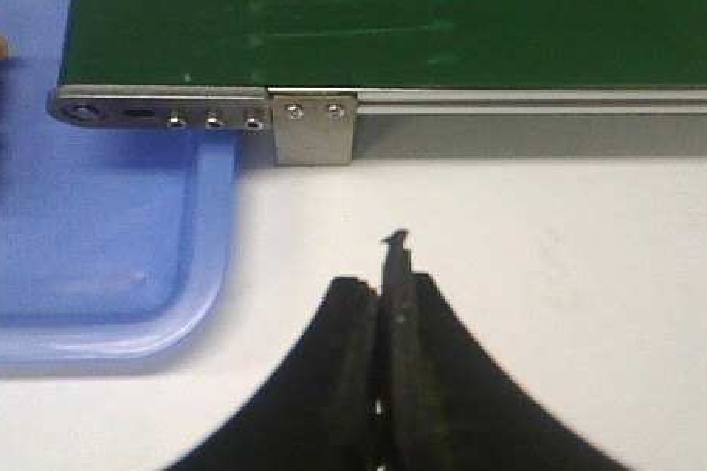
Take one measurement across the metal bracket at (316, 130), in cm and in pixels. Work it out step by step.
True size: about 3.3 cm
Edges: (273, 130), (354, 130)
Apparent size = 354 - 273 = 81 px
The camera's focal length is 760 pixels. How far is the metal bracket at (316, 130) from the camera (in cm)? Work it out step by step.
Depth = focal length * true size / apparent size = 760 * 3.3 / 81 = 31.0 cm
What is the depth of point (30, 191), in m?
0.334
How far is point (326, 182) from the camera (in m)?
0.347
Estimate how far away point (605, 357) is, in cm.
32.6
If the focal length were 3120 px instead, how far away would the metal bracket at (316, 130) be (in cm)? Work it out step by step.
Depth = focal length * true size / apparent size = 3120 * 3.3 / 81 = 127.1 cm
